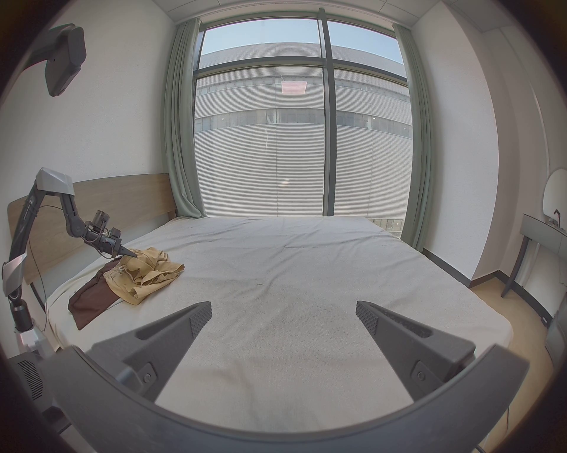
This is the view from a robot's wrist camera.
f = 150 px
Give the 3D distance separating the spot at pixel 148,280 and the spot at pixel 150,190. around 1.085 m
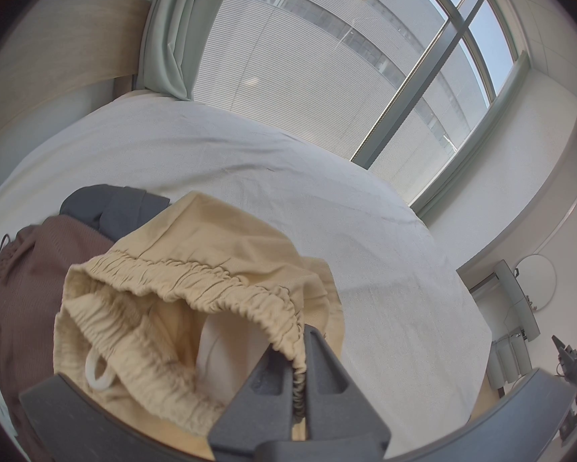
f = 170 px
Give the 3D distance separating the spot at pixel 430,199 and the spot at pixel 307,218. around 1.909 m
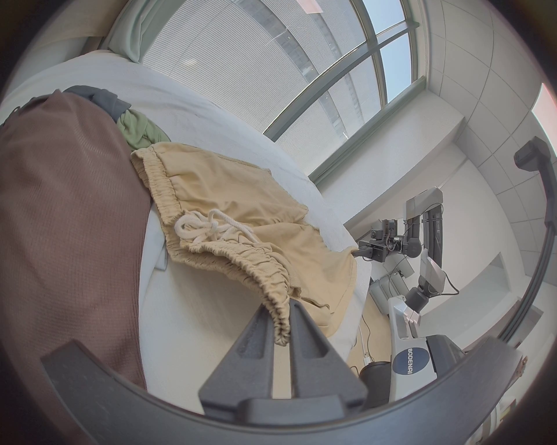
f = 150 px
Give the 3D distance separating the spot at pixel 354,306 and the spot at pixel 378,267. around 2.485 m
